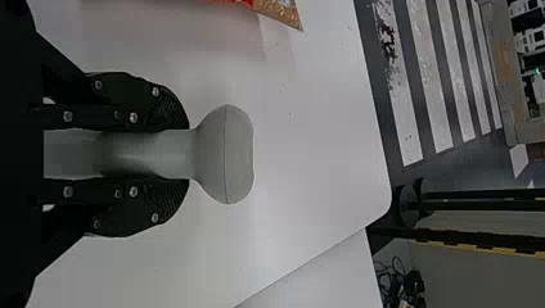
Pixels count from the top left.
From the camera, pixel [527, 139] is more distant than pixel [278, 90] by 14.8 feet.
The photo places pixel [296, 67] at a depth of 1.2 feet.
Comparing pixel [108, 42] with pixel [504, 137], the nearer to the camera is pixel [108, 42].
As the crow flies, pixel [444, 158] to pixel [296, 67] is 9.7 feet.
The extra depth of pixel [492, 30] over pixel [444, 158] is 7.8 feet.
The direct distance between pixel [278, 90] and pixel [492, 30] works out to 22.0 feet.
